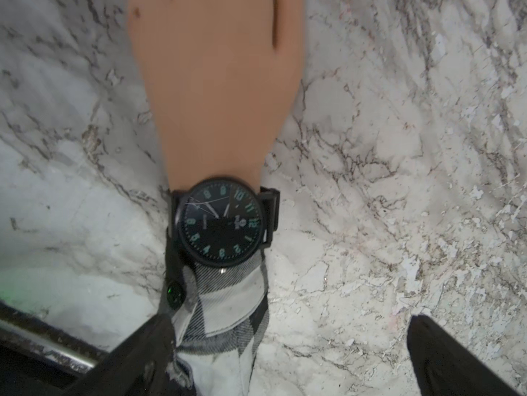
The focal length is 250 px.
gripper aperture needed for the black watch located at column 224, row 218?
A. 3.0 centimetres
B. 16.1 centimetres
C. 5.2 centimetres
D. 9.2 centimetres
C

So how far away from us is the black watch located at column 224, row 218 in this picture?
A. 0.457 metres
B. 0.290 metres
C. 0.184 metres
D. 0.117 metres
D

